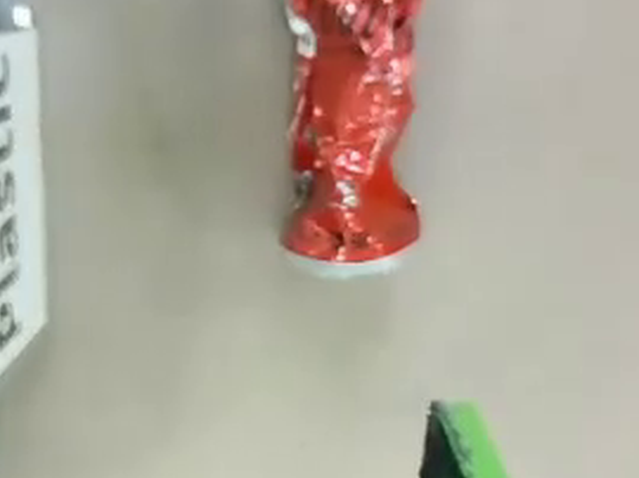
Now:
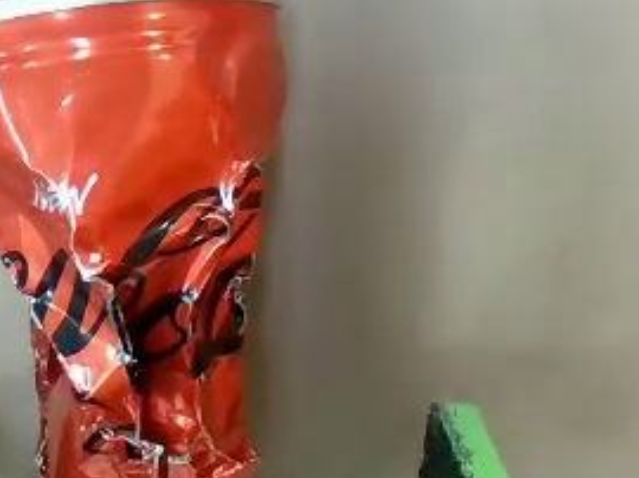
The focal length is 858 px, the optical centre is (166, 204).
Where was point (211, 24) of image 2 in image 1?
out of view
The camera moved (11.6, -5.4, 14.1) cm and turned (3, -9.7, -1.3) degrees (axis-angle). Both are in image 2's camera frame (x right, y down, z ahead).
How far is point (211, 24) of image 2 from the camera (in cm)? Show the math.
In image 1: out of view, so can't triangulate
Depth by eye: about 9.4 cm
